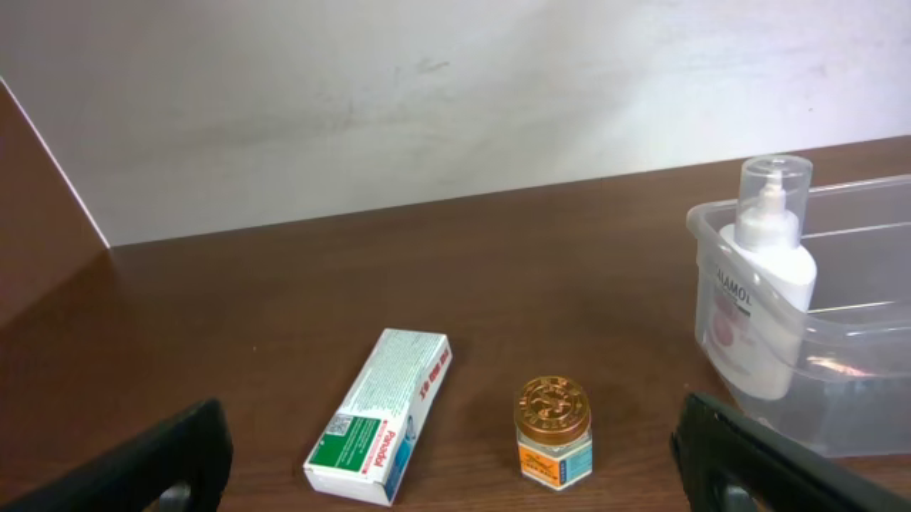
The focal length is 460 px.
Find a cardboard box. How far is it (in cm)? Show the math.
Position in the image: (380, 417)
Edges: (345, 398), (421, 429)
Size in pixels = √((421 − 345)² + (429 − 398)²) = 82 px
Real size ≈ 5.2 cm
Distance = focal length × real size ÷ size in pixels = 460 × 5.2 ÷ 82 = 29.2 cm
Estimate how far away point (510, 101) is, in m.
0.567
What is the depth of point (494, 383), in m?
0.328
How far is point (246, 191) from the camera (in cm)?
62.9
